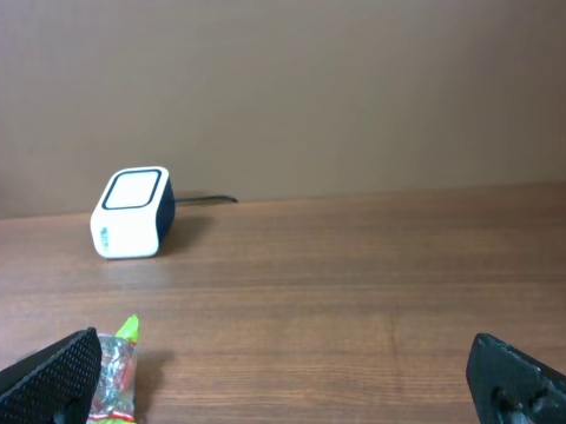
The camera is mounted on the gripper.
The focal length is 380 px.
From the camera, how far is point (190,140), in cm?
~60.2 cm
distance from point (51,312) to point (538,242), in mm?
~569 mm
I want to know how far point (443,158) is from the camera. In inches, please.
~23.1 in
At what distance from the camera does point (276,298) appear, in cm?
~40.7 cm
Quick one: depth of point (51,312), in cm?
~42.2 cm
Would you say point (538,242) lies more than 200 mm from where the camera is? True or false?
true
